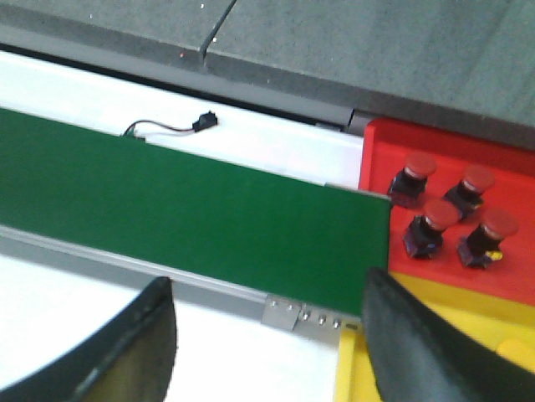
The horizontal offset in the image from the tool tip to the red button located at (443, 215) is nineteen centimetres right.
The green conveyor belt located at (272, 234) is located thirty centimetres from the end effector's fingertips.
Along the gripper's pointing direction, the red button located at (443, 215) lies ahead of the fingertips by thirty-one centimetres.
